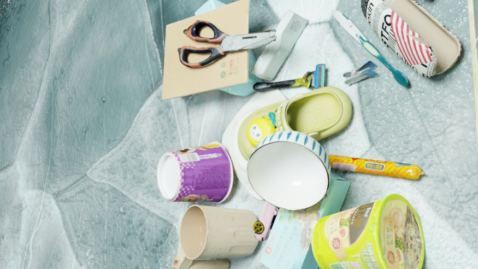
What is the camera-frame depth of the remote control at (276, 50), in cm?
84.9
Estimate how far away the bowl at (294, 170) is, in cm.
70.6
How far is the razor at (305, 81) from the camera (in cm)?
83.8
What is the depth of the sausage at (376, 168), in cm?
72.7
